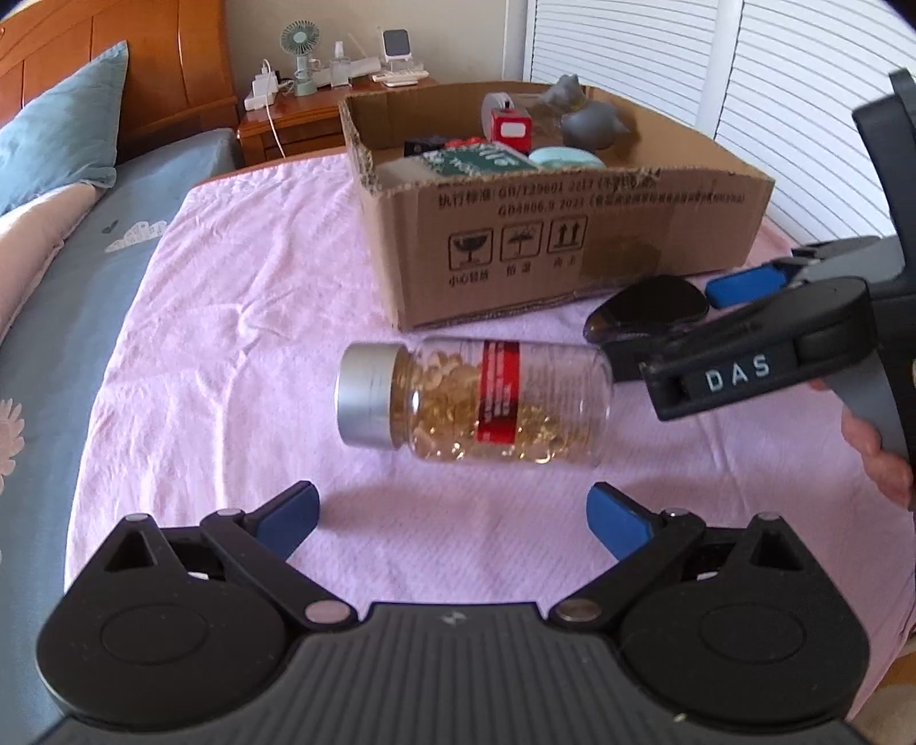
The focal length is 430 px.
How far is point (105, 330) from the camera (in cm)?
33.1
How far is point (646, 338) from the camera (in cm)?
15.8
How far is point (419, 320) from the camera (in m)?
0.197
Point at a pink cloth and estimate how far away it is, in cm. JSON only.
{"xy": [214, 410], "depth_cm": 17.5}
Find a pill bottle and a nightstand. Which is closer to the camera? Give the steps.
Pill bottle: at (450, 399), depth ~ 13.4 cm
Nightstand: at (307, 122), depth ~ 70.0 cm
Depths: 13.4 < 70.0
Closer: pill bottle
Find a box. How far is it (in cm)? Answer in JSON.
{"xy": [459, 247], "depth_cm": 17.2}
